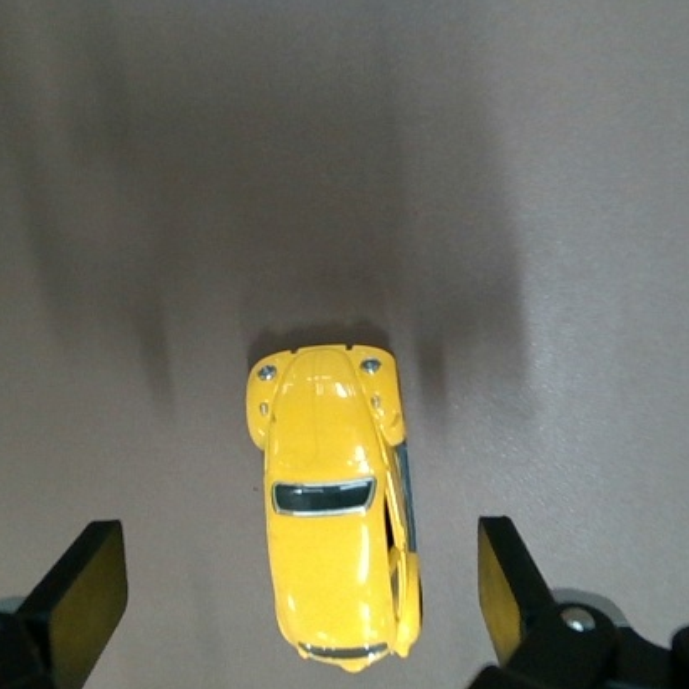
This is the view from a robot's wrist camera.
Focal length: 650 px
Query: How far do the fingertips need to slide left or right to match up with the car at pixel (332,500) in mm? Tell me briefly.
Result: 7 millimeters right, more or less.
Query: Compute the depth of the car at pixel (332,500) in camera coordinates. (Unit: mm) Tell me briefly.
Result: 161 millimeters.
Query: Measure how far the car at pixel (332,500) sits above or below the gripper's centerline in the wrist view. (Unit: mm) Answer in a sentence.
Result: I'd say 9 millimeters up.
